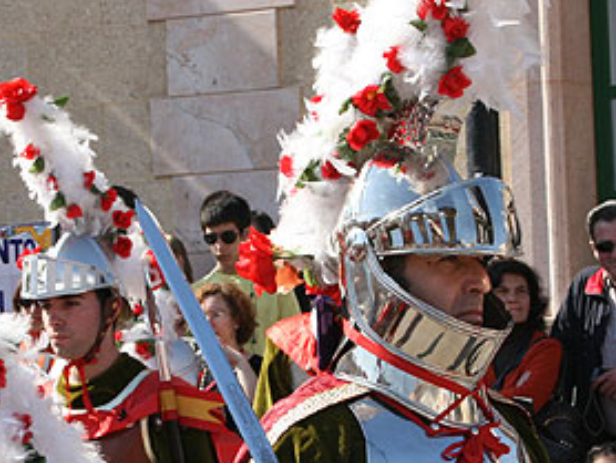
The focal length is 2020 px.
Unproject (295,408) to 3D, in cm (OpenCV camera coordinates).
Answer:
(-2, 28, 323)

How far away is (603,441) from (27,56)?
4548 mm

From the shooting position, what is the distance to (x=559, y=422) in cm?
720

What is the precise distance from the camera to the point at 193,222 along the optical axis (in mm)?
10211

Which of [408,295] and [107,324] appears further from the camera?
[107,324]

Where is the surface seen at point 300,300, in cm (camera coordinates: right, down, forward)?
(-3, 26, 770)

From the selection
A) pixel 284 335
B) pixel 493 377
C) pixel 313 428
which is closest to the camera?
pixel 313 428

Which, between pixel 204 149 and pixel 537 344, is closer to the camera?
pixel 537 344

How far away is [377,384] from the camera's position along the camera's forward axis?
10.6ft

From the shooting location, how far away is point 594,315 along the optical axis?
24.3ft

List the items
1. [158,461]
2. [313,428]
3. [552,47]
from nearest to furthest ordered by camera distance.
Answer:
1. [313,428]
2. [158,461]
3. [552,47]

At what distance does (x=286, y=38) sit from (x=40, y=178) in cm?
446

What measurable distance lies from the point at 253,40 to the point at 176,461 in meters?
5.00

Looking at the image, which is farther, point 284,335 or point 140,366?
point 140,366

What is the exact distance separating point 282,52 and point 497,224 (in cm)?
686

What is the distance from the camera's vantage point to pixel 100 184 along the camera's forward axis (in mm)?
5808

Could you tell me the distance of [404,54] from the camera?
3.43 meters

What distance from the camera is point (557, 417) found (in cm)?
721

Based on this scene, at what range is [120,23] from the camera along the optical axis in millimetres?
10479

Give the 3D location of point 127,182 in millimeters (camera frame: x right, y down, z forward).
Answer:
(-931, -251, 10440)

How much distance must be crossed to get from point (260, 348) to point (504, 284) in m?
1.01

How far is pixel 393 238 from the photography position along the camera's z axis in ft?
10.8

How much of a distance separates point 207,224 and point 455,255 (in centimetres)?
510
